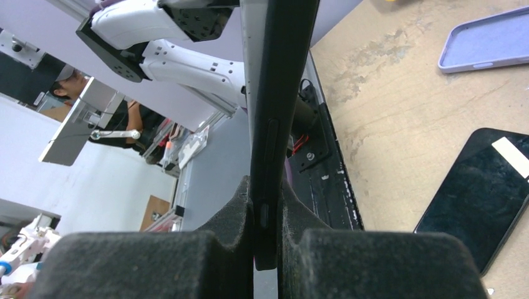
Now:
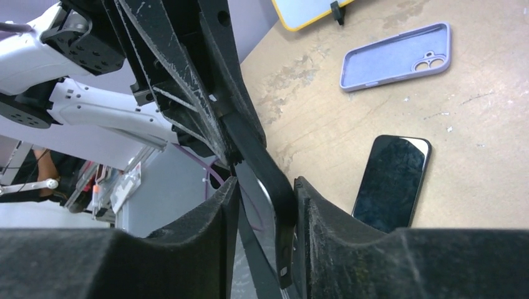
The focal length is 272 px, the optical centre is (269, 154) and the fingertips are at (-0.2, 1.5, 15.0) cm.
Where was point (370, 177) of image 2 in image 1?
[458, 176]
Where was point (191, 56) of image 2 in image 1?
out of view
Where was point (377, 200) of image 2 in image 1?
[461, 204]
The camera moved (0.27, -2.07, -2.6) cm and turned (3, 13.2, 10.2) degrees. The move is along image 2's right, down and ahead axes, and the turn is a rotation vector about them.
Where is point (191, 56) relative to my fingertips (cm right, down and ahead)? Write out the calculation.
In image 1: out of view, so can't triangulate
Depth by eye ~ 17.3 cm
Right of the camera = (x - centre x) * depth / focal length = (191 - 269) * 17.3 / 272 = -5.0 cm
Down from the camera = (y - centre y) * depth / focal length = (56 - 154) * 17.3 / 272 = -6.2 cm
From the fingertips = (right, down, depth) - fingertips = (-5.0, -6.2, 17.3) - (-0.2, 1.5, 15.0) = (-4.8, -7.7, 2.3) cm
Is that point where the fingertips would close? no
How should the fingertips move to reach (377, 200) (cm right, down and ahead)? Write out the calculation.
In image 1: (461, 204)
Lens distortion: small
With the camera's turn undone = (461, 204) rotated by (-3, -13.2, -10.2) degrees = (386, 186)
Parallax in y = 186 - 200 = -14 px
Pixels from centre = 186 - 154 = 32 px
Depth = (focal length * move down - pixels from centre * move ahead) / parallax = (272 * (-2.07) - 32 * (-2.6)) / (-14) = (-563.04 - (-83.2)) / (-14) = -479.84 / (-14) = 34.3 cm
Right of the camera ~ 13.6 cm
Down from the camera ~ 6.0 cm
From the fingertips = (right, down, depth) - fingertips = (13.6, 6.0, 34.3) - (-0.2, 1.5, 15.0) = (13.8, 4.5, 19.3) cm
Is that point where the fingertips would close? no
